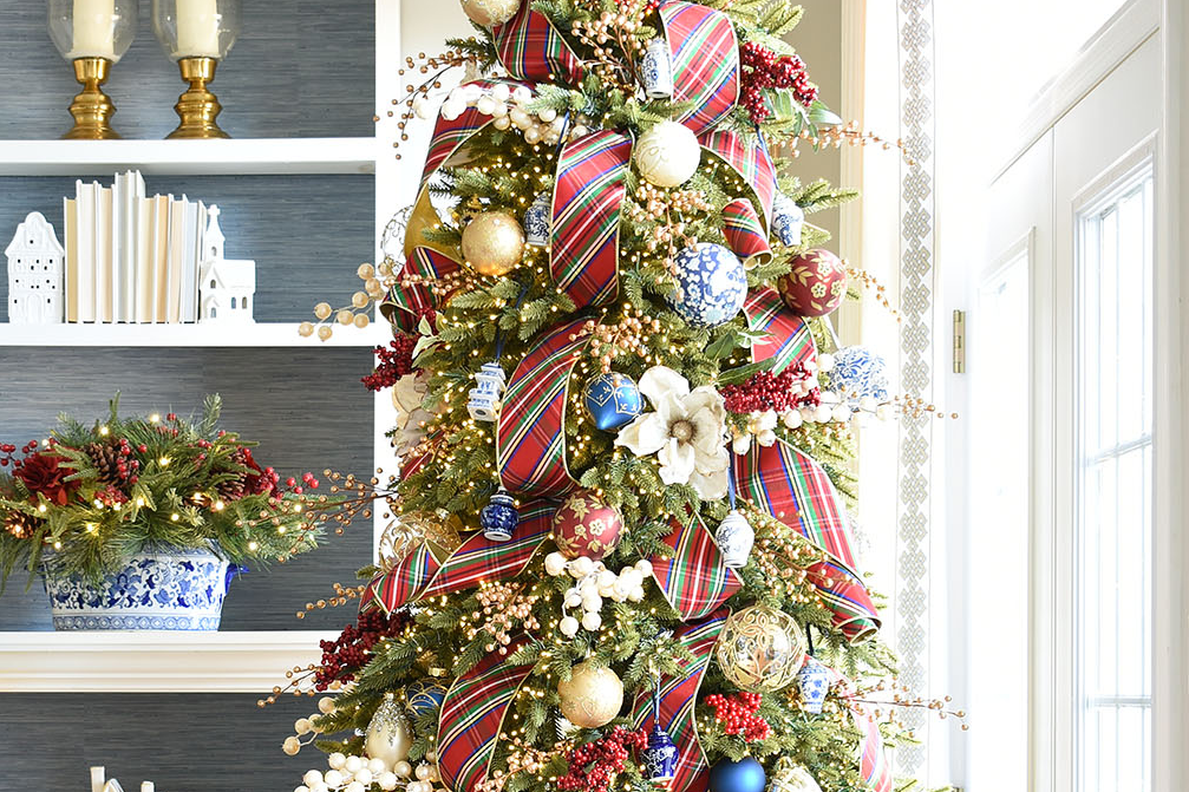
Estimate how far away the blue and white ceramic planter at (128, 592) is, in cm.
336.7
